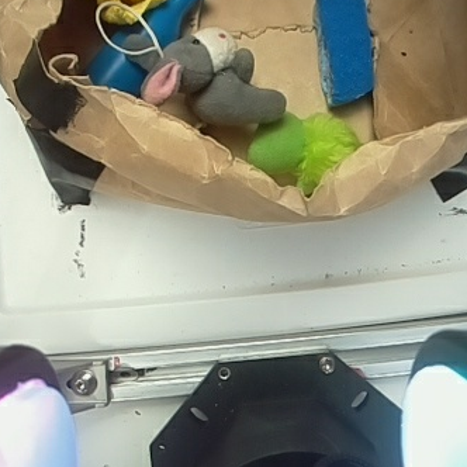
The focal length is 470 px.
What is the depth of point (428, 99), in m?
0.279
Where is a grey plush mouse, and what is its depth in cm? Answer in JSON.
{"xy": [217, 78], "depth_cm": 22.9}
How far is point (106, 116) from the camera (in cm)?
16.6
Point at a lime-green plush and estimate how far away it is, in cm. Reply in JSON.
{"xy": [312, 148], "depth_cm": 24.7}
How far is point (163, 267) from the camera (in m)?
0.280
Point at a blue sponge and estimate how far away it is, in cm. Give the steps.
Pixel: (345, 41)
Opposite edges: (319, 47), (372, 42)
Size in the image = √((372 - 319)² + (47 - 42)²) = 53 px
Real size ≈ 3.0 cm
Depth = focal length × real size / size in the image = 470 × 3.0 / 53 = 26.6 cm
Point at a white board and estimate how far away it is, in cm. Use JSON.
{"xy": [286, 274], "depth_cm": 27.6}
